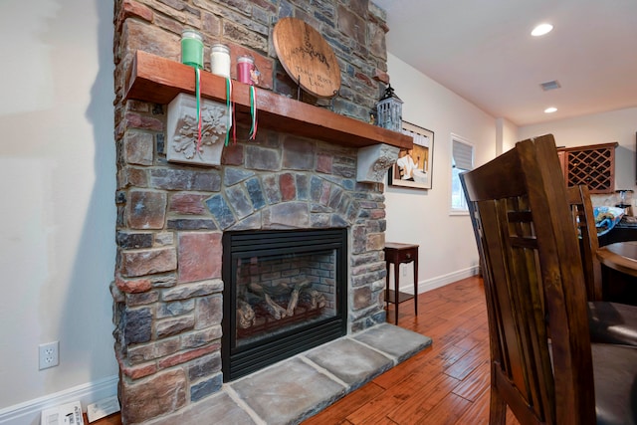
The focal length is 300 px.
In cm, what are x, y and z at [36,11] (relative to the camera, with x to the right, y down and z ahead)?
(-125, -89, 131)

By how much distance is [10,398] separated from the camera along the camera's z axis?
4.22 feet

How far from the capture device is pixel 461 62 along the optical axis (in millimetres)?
3154

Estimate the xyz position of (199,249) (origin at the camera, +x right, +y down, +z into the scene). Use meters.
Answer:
(-0.58, 0.18, 1.46)

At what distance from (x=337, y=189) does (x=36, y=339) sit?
1.75 m

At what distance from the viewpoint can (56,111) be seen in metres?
1.37

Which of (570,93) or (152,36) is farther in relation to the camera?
(570,93)

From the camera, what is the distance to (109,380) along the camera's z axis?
1.50 m

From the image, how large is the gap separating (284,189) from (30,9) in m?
1.38

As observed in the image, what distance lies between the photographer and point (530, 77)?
346 cm

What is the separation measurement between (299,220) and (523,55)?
2950 millimetres

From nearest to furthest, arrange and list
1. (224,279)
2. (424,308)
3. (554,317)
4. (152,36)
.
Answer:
(554,317)
(152,36)
(224,279)
(424,308)

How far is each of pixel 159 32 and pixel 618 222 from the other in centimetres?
507

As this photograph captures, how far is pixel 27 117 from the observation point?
1.31 m

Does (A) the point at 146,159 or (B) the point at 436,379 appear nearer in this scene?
(A) the point at 146,159

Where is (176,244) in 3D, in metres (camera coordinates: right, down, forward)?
(-0.66, 0.15, 1.39)

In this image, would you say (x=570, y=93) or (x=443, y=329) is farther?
(x=570, y=93)

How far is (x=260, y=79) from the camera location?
165 cm

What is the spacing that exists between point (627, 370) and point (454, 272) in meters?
3.37

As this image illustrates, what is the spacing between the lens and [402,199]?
3184 millimetres

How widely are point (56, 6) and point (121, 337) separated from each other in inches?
60.5

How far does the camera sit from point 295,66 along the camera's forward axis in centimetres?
172

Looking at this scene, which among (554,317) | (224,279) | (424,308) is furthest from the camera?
(424,308)
